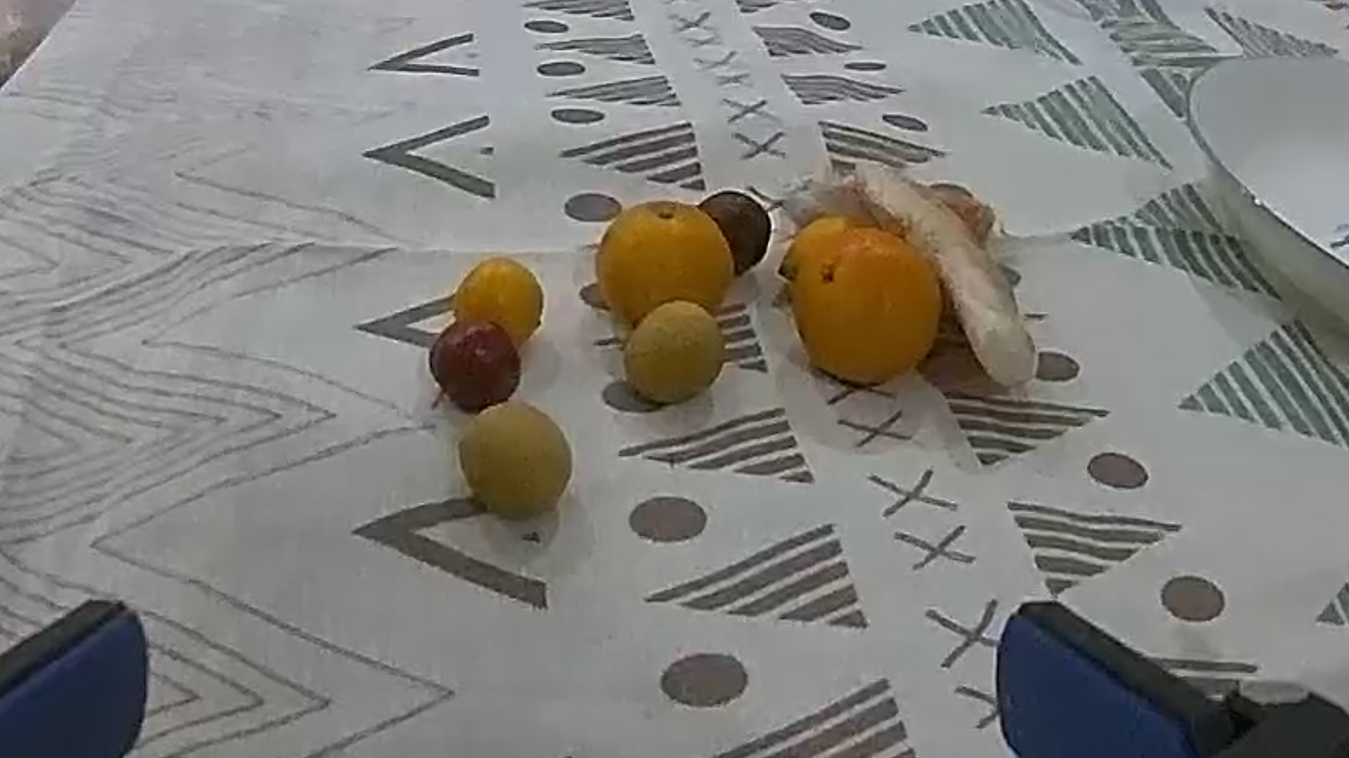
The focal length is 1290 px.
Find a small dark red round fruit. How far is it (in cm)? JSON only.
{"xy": [481, 365], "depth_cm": 32.9}
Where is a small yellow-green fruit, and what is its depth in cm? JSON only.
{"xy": [519, 460], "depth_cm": 29.8}
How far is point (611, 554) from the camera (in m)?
0.297
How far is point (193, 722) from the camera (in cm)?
24.7
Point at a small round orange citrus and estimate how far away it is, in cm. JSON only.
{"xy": [866, 302], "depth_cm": 33.9}
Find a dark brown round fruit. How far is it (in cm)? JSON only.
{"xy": [741, 217], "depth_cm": 38.4}
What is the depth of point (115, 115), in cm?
45.0
